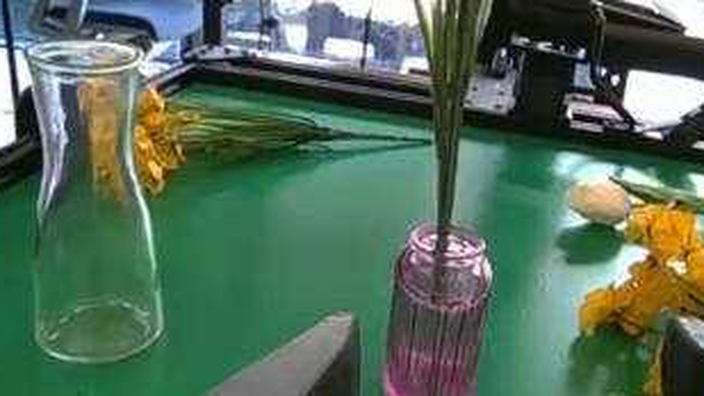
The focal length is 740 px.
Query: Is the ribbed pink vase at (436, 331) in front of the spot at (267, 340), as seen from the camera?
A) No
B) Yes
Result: B) Yes
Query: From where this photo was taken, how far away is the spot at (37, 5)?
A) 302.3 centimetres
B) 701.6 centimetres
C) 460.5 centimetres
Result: A) 302.3 centimetres
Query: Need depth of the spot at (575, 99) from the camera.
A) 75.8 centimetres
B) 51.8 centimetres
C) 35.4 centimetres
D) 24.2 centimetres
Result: A) 75.8 centimetres
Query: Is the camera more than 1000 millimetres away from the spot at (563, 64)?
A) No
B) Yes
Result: A) No
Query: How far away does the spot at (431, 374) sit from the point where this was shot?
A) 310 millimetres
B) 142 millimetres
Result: A) 310 millimetres
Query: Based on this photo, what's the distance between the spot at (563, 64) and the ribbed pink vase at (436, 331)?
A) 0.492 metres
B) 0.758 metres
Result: A) 0.492 metres
